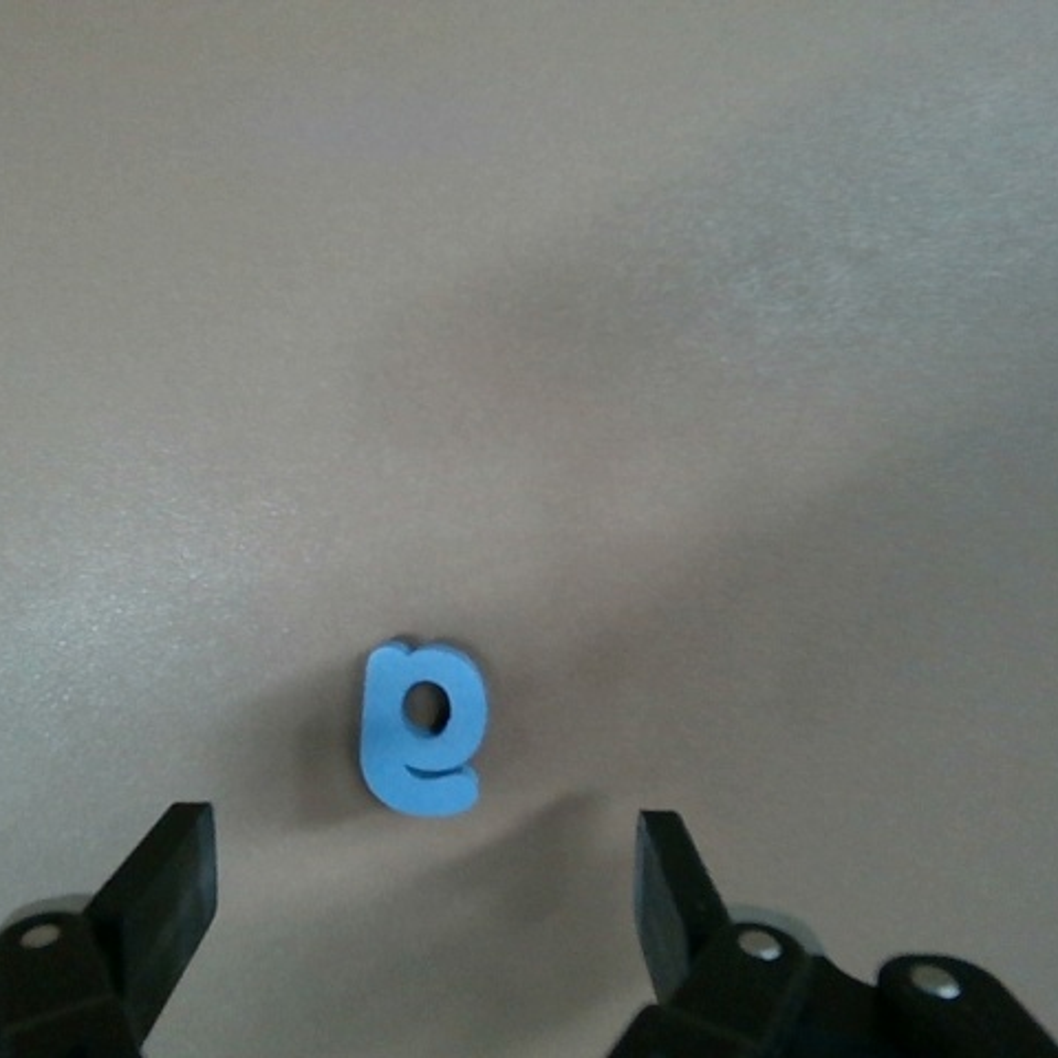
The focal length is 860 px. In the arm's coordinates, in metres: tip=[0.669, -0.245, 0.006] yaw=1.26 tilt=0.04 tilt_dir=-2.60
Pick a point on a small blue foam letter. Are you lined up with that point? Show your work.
Small blue foam letter: at (415, 765)
Going straight down, the gripper lands at: (429, 837)
Error right in the image: about -0.001 m
Error up in the image: about 0.017 m
Image right, in the arm's axes = (cos(yaw), sin(yaw)) = (cos(1.26), sin(1.26)) = (0.306, 0.952)
Image up, in the arm's axes = (-sin(yaw), cos(yaw)) = (-0.952, 0.306)
Move = error right * image right + error up * image up = -0.001 * (0.306, 0.952) + 0.017 * (-0.952, 0.306) = (-0.016, 0.004) m
Target = tip + move = (0.669, -0.245) + (-0.016, 0.004) = (0.653, -0.241) m
Distance to move = sqrt((-0.016)^2 + 0.004^2) = 0.016 m
Lined up (within 0.02 m)? 0.016 < 0.02, so yes
